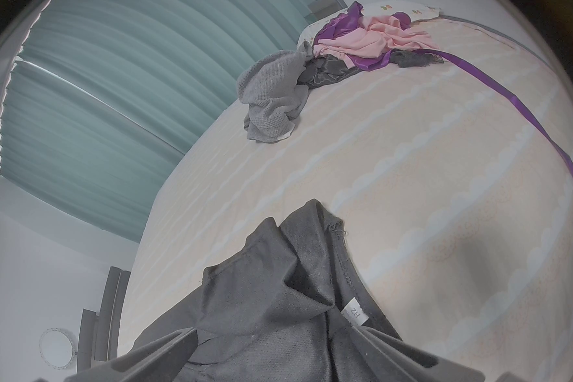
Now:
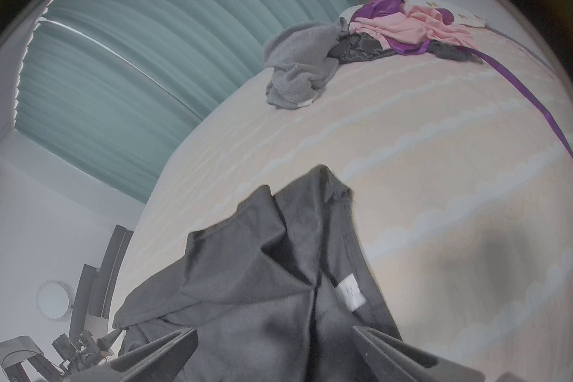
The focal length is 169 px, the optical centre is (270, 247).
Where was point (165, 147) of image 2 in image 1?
[150, 184]
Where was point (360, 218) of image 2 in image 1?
[353, 246]
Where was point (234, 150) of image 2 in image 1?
[224, 188]
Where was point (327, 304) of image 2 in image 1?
[337, 325]
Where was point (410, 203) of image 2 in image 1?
[394, 226]
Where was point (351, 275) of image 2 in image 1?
[353, 298]
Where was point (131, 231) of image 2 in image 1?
[127, 272]
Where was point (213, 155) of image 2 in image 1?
[203, 192]
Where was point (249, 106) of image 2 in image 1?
[229, 139]
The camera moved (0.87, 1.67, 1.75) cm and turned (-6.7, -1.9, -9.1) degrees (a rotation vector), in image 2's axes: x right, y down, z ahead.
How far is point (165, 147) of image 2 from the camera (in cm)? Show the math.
Same point in image 1: (150, 184)
Lens distortion: too large to triangulate
Depth by eye ≈ 144.3 cm
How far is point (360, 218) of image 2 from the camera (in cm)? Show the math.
Same point in image 1: (353, 246)
Lens distortion: too large to triangulate
Depth by eye ≈ 11.7 cm
